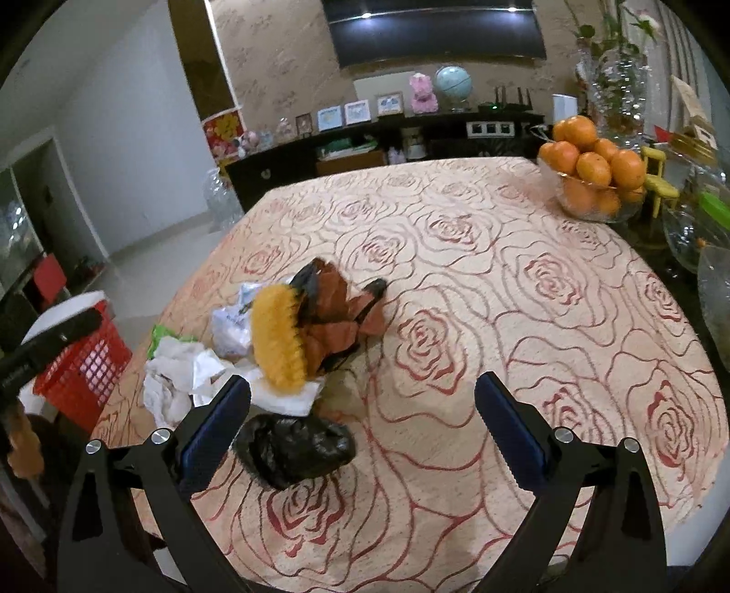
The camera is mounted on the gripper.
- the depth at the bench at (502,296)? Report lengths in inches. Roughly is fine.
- 9 in.
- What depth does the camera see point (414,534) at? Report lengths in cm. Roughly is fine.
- 11 cm.
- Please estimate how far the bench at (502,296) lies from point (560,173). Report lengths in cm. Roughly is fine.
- 21 cm.
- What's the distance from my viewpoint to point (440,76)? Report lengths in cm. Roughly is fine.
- 101 cm.
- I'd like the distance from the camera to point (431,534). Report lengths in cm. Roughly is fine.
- 11 cm.
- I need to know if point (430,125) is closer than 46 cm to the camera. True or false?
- False.
